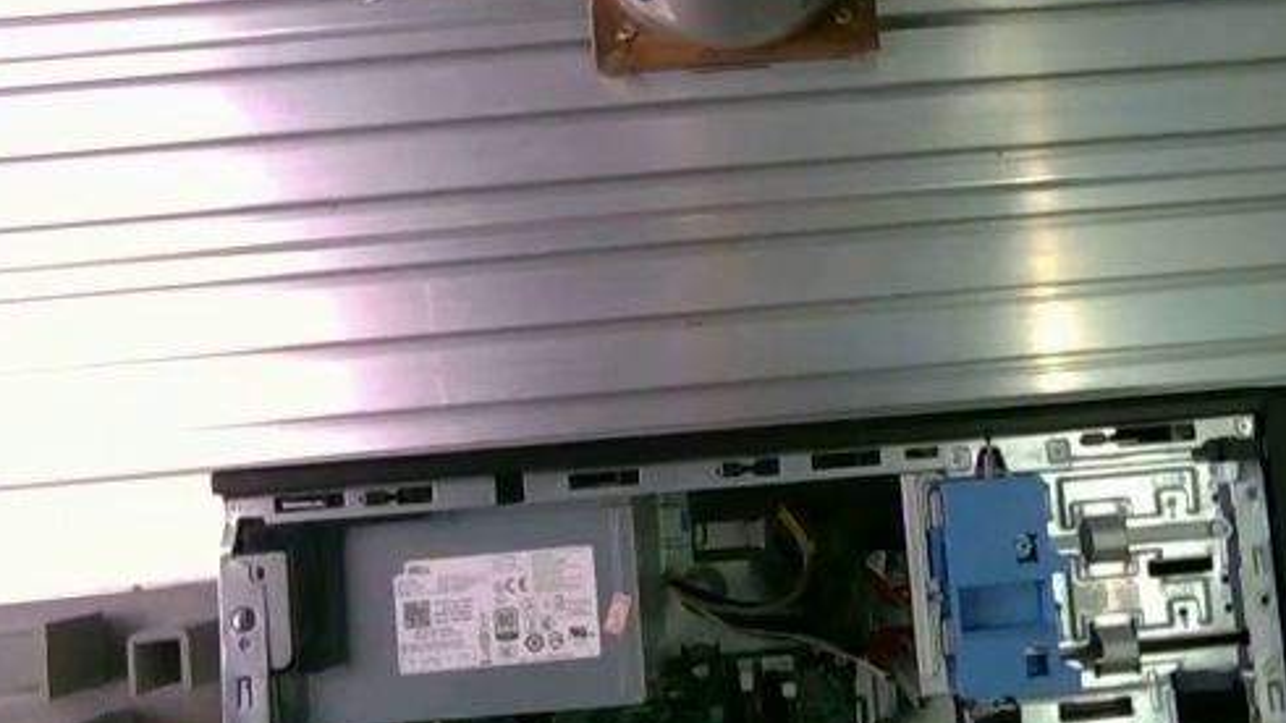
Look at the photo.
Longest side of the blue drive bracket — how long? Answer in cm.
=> 8.2
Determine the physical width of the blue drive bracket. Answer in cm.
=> 4.2
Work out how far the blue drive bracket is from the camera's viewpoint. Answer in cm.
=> 39.2
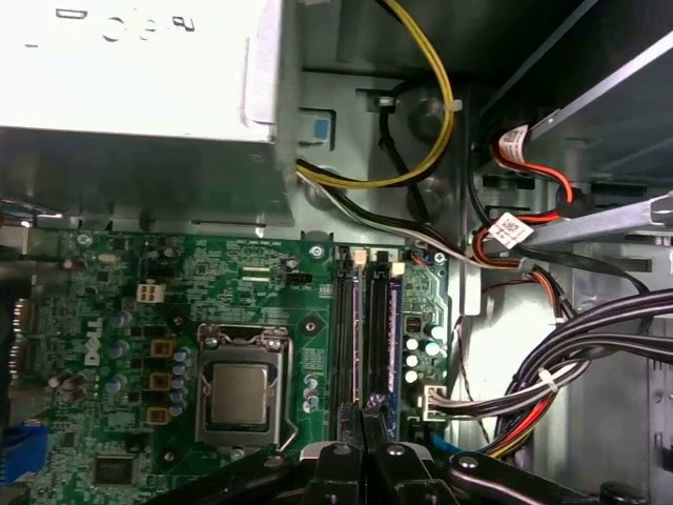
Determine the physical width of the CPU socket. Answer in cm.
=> 4.8
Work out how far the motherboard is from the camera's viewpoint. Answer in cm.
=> 23.2
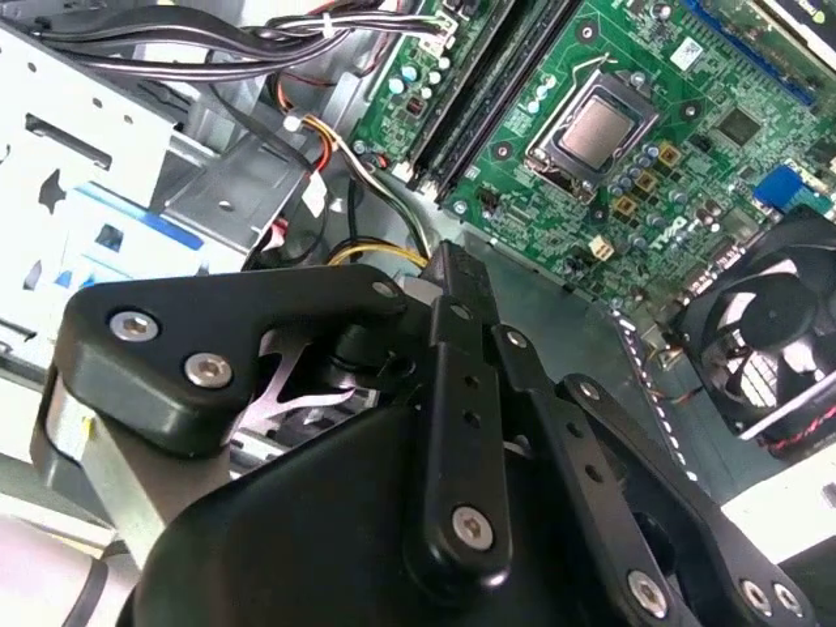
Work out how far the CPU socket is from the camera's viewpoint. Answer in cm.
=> 28.8
